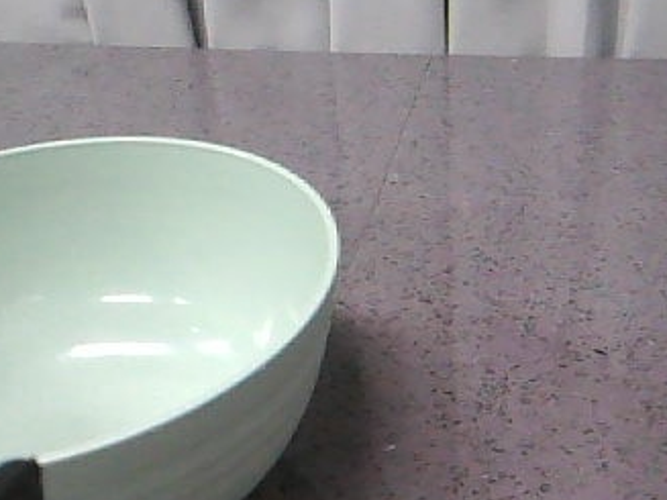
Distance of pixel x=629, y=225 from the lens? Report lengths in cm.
52.3
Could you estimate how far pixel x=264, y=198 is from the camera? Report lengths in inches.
15.4
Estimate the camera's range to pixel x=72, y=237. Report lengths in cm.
42.6
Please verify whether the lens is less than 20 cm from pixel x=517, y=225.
No
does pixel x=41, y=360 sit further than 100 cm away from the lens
No
